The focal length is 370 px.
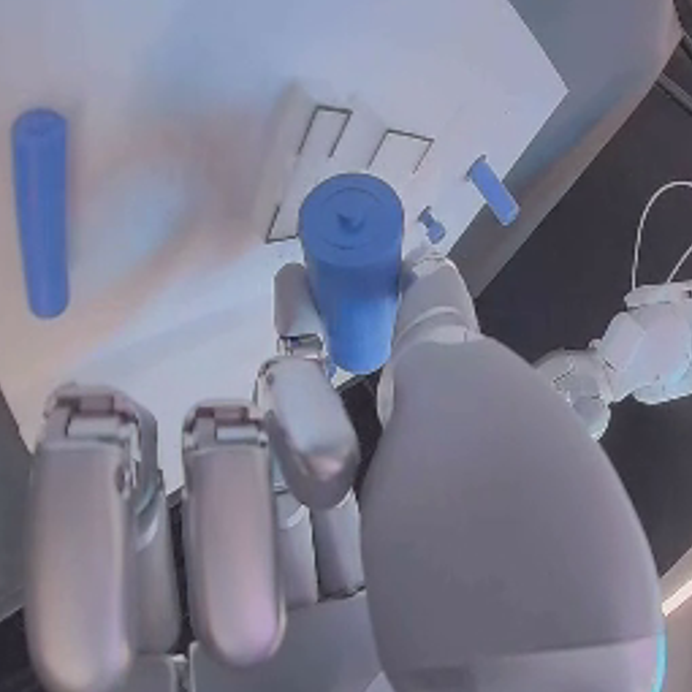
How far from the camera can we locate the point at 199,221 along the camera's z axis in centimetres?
13.2

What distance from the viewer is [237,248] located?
0.519 ft

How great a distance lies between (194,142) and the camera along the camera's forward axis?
0.107m

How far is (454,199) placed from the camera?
0.881 feet

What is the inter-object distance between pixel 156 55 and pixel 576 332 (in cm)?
74.3

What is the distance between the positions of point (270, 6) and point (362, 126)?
0.055m

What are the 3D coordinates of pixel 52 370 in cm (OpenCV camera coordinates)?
(-12.0, 0.6, 12.3)

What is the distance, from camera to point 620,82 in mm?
323

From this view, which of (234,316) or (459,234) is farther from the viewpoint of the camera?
(459,234)

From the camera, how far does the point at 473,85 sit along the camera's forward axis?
177 mm

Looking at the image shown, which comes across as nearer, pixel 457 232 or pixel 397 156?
pixel 397 156

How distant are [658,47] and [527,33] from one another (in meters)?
0.376

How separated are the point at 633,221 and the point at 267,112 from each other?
0.701 m

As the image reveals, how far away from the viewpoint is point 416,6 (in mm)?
118

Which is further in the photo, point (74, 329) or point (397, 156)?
point (397, 156)

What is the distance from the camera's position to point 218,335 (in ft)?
0.634

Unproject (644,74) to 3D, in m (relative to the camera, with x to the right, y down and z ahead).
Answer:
(0.413, -0.323, 0.358)

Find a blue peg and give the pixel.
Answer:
[42, 210]
